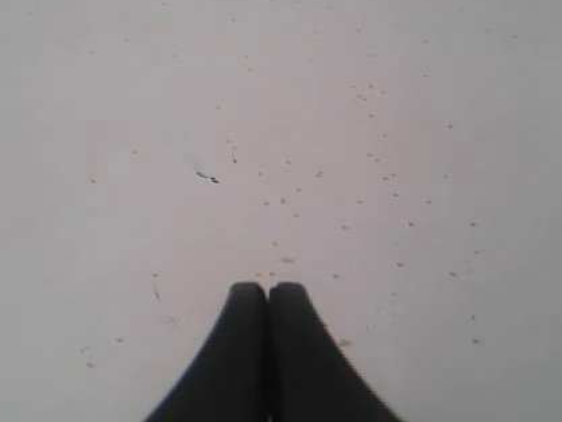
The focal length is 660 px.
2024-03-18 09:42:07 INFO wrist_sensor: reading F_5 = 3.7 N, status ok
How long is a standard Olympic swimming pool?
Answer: A standard Olympic swimming pool is 50 metres long.
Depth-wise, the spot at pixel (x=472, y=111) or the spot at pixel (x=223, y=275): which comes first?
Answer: the spot at pixel (x=223, y=275)
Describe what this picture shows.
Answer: A dark, pointed gripper is in front of a pale surface scattered with small brownish specks and a few dark marks.
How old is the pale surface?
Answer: I can't tell from the photo.
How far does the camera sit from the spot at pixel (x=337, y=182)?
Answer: 12.6 inches
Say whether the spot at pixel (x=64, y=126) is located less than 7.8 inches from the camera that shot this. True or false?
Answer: false
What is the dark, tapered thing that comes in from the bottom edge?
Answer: It looks like the pair of closed fingers of a gripper.
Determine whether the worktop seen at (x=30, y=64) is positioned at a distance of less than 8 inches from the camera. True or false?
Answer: false
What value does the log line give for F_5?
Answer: The log line gives F_5 as 3.7 N.
